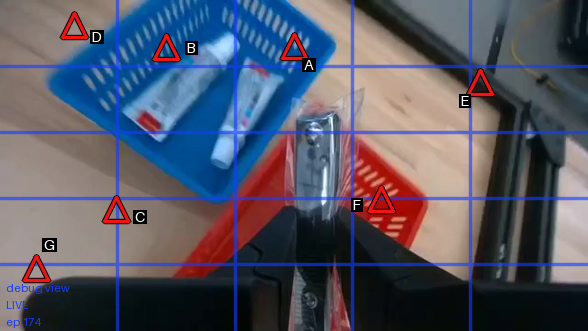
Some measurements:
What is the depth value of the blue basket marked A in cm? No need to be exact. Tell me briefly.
Roughly 24 centimetres from the viewpoint.
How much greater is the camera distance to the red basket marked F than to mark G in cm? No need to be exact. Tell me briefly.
That's about 6 centimetres.
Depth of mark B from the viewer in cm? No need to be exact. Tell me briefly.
22 centimetres.
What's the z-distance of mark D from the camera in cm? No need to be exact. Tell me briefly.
It's 22 centimetres away.
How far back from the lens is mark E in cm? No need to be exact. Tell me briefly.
Depth: 35 centimetres.
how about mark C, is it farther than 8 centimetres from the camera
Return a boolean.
true
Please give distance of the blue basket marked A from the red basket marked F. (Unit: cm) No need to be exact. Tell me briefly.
About 14 centimetres apart.
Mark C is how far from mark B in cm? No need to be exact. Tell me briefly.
My estimate is 12 centimetres.
